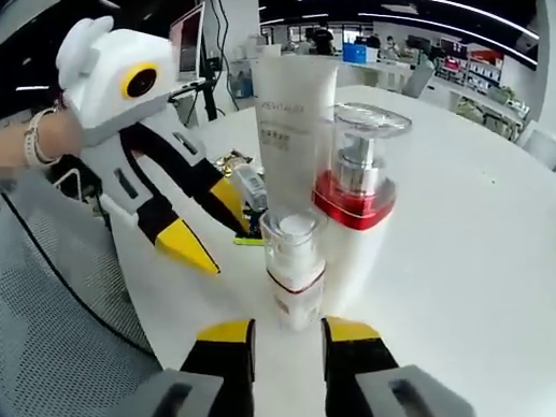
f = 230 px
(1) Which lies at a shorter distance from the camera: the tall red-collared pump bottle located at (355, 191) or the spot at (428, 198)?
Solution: tall red-collared pump bottle located at (355, 191)
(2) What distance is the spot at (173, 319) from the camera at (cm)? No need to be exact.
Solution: 19
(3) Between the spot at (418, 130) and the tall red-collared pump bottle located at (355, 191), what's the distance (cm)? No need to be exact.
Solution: 57
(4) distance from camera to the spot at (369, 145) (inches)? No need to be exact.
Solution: 3
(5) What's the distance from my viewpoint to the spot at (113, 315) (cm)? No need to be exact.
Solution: 18
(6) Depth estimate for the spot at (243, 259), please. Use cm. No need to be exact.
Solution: 24
